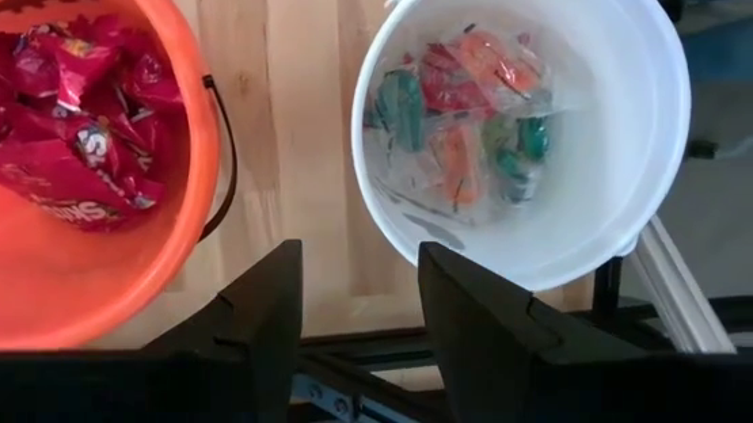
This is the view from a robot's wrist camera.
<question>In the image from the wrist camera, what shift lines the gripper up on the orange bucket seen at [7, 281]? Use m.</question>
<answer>0.151 m to the left, 0.052 m down</answer>
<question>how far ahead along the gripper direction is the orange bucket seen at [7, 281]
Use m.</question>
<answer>0.071 m</answer>
